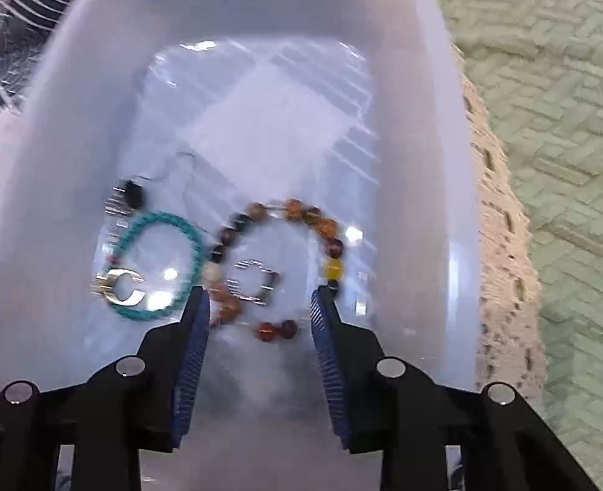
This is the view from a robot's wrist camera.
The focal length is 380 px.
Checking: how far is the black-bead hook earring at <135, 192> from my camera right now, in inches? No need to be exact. Roughly 8 inches.
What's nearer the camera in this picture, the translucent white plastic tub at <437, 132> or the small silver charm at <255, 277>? That would be the translucent white plastic tub.
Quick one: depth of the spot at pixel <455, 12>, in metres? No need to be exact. Somewhere near 0.18 metres.
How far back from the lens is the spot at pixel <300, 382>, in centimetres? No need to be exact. The depth is 18 centimetres.
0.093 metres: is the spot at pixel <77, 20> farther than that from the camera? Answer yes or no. yes
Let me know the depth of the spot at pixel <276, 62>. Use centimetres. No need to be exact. It's about 22 centimetres away.
